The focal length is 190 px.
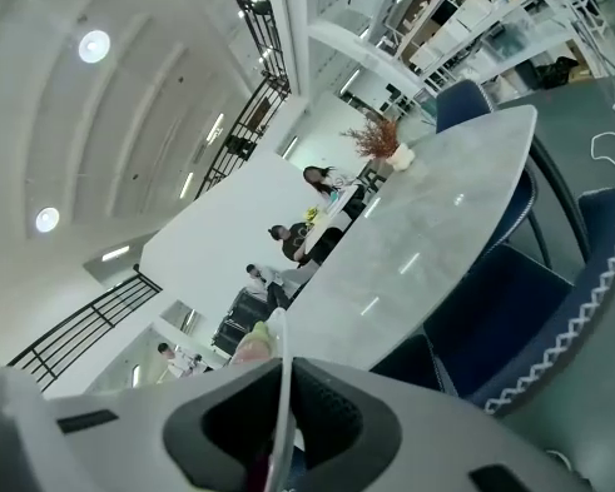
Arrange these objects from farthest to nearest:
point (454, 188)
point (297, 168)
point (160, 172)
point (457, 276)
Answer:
point (160, 172), point (297, 168), point (454, 188), point (457, 276)

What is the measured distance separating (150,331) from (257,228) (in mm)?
3529

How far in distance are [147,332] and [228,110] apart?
7.911 metres

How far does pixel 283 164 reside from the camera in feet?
10.490

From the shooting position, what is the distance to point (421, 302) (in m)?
0.287

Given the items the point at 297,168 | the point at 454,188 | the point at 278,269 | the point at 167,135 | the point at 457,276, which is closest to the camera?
the point at 457,276

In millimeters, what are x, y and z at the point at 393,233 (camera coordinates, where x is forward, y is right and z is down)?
(519, 244, -38)

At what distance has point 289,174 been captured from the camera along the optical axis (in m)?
3.226

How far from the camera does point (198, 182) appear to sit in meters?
7.223

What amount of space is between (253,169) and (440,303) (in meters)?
3.493

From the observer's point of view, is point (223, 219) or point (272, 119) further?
point (272, 119)

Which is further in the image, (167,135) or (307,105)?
(167,135)

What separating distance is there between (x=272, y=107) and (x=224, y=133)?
313.8cm

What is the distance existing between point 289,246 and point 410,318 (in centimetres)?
226.7

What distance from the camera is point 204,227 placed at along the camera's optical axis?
346.4 centimetres

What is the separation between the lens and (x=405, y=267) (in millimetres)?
386

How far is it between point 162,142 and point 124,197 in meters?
2.220

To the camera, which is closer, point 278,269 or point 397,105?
point 278,269

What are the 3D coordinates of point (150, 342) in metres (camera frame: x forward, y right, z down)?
(3.539, -4.017, 2.396)

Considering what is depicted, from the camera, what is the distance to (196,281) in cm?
376.7

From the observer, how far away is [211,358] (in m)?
3.303

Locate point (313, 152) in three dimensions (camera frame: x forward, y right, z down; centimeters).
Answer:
(538.3, 20.9, -276.4)

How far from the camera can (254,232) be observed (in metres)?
3.463
